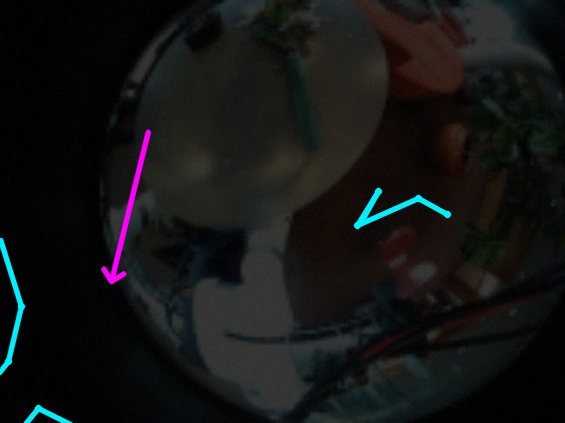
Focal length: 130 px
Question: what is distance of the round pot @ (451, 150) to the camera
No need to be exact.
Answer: approximately 4 feet

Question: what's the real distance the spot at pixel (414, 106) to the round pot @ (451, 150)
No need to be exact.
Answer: approximately 2 feet

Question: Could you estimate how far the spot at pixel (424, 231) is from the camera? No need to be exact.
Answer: approximately 7 feet

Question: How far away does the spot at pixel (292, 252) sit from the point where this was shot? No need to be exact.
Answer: approximately 4 feet

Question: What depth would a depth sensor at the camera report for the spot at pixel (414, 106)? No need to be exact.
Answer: approximately 4 feet

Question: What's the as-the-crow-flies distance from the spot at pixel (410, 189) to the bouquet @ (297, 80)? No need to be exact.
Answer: approximately 6 feet

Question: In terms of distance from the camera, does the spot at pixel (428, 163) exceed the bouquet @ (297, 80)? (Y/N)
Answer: Y

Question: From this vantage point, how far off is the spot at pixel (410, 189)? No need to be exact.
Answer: approximately 5 feet

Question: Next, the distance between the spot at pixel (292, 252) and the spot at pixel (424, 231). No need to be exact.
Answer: approximately 7 feet

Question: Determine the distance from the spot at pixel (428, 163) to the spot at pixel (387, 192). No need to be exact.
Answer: approximately 3 feet

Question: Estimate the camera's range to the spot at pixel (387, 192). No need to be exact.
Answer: approximately 5 feet

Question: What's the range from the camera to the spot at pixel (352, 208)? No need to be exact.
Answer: approximately 4 feet

